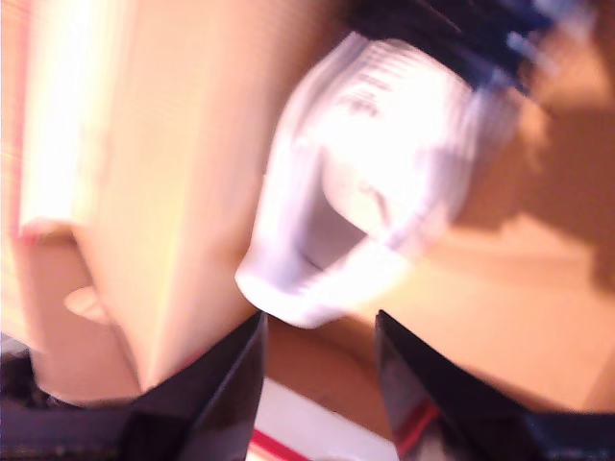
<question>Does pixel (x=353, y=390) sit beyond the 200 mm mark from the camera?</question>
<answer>yep</answer>
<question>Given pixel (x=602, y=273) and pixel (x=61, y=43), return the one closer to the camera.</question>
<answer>pixel (x=602, y=273)</answer>
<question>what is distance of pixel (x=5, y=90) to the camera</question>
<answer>approximately 391 mm</answer>
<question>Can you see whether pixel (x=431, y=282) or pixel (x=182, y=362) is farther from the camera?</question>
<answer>pixel (x=431, y=282)</answer>
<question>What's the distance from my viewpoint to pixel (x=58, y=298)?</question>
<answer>approximately 280 mm</answer>
